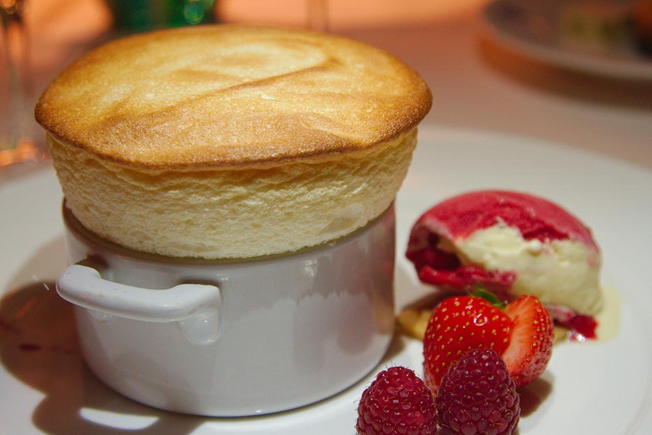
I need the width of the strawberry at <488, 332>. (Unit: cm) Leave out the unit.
3.4

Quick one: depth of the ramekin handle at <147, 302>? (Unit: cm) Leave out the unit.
25.9

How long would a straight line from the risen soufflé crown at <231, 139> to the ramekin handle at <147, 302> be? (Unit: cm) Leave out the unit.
4.3

